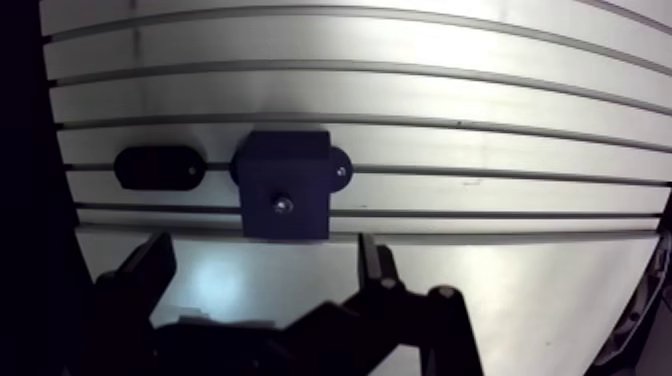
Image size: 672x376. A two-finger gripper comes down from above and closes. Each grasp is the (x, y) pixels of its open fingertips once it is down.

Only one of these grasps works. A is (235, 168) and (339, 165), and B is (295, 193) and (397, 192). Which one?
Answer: A

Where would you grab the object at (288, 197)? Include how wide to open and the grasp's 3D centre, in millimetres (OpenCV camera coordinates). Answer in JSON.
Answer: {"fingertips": [[237, 185], [339, 186]], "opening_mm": 90, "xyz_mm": [-39, -11, 333]}

